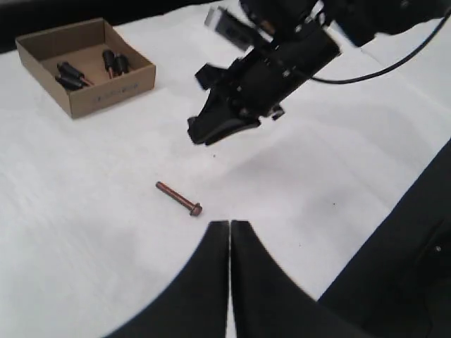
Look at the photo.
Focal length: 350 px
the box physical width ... 15.5 centimetres.
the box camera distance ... 53.5 centimetres.
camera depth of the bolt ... 47.2 centimetres.
